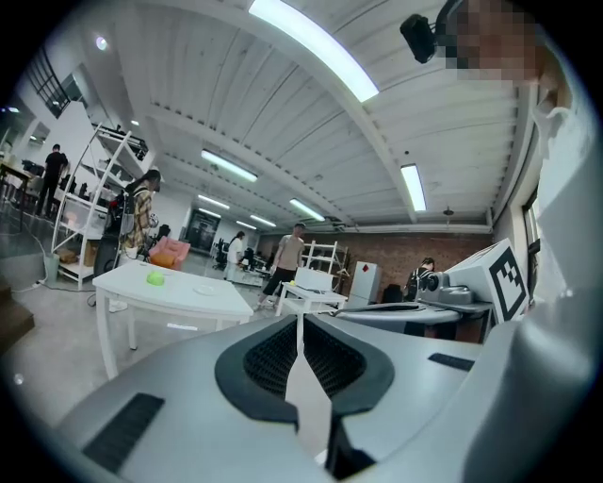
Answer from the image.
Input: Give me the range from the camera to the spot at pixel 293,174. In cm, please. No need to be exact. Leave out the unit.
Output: 299
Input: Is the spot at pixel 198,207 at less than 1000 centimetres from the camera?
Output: yes
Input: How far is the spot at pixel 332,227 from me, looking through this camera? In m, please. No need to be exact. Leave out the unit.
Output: 4.94
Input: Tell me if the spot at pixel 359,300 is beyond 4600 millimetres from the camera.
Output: no
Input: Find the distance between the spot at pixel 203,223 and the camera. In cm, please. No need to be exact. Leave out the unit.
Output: 554
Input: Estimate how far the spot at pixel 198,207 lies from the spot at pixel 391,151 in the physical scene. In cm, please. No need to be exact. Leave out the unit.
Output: 683
